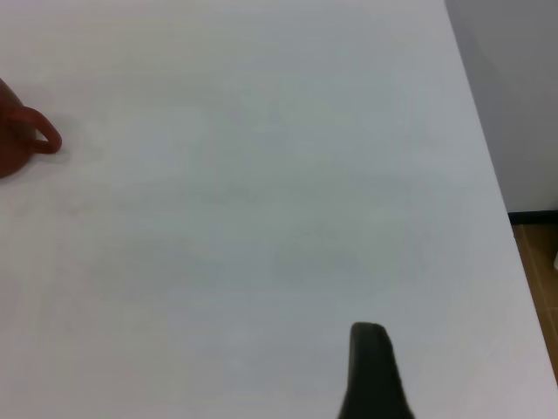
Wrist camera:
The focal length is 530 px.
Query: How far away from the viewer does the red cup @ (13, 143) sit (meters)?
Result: In camera coordinates, the red cup @ (13, 143) has a depth of 0.53 metres.
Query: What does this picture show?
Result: A mostly bare white tabletop with part of a reddish-brown mug at the left edge and a dark gripper finger poking in from the bottom.
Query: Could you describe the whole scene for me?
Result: A pale, smooth tabletop fills most of the view, with a reddish-brown mug partly cut off at the left edge. A dark gripper finger reaches in from the bottom. Past the table's right edge there is a grey surface and, below it, a bit of brown wooden-looking floor.
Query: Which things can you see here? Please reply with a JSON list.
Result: ["white tabletop", "reddish-brown mug", "dark gripper finger", "grey surface", "brown floor"]
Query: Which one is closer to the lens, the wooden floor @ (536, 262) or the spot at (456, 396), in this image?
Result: Depth-wise, of the wooden floor @ (536, 262) and the spot at (456, 396), the nearer is the spot at (456, 396).
